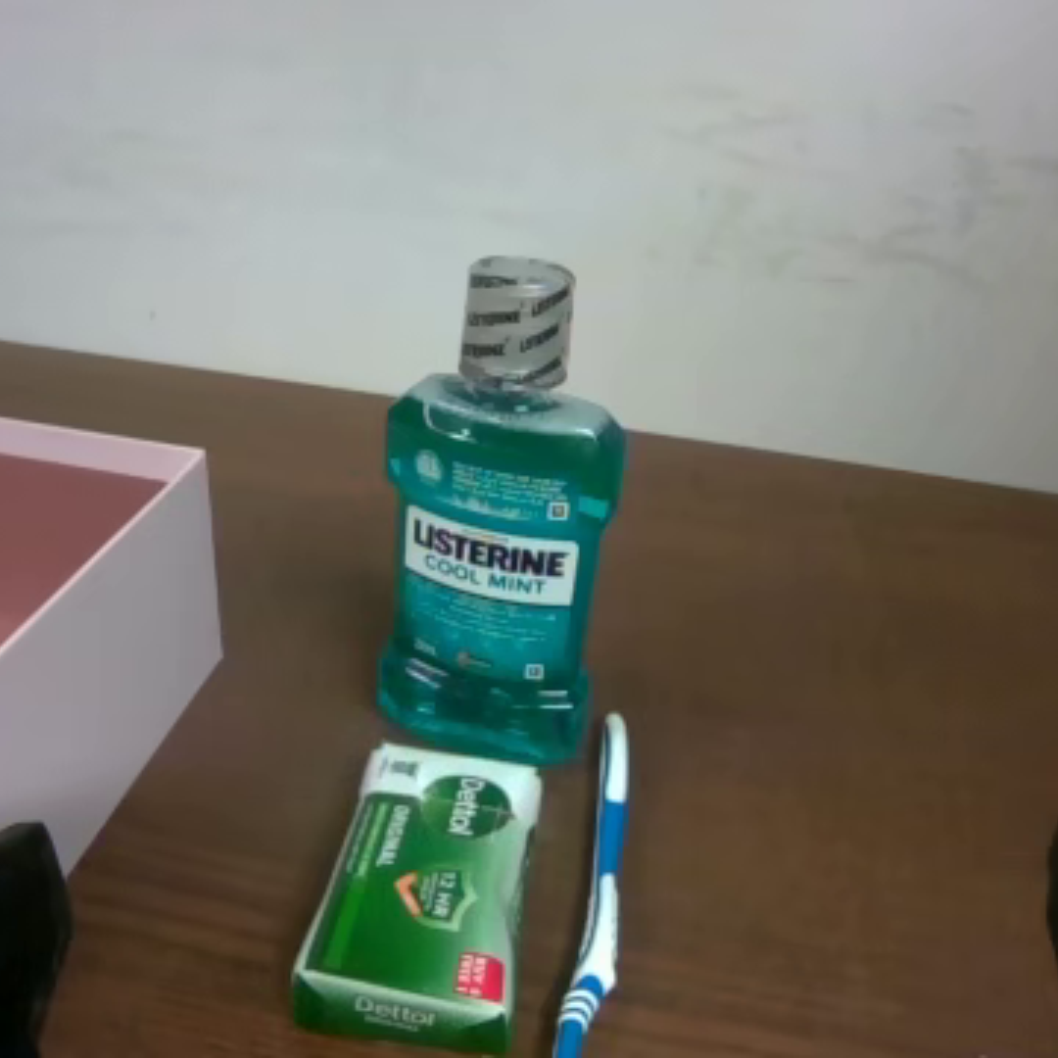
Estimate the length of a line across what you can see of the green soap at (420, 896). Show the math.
Real span ≈ 5.3 cm
Endpoints: (329, 885), (519, 909)
Apparent span = √((519 − 329)² + (909 − 885)²) = 192 px
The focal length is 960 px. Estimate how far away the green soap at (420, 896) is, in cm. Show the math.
Distance = focal length × real span ÷ apparent span = 960 × 5.3 ÷ 192 = 26.5 cm
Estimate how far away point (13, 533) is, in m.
0.37
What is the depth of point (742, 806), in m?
0.34
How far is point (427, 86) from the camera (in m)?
0.55
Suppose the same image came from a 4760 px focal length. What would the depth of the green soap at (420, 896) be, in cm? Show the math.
Distance = focal length × real span ÷ apparent span = 4760 × 5.3 ÷ 192 = 131.4 cm
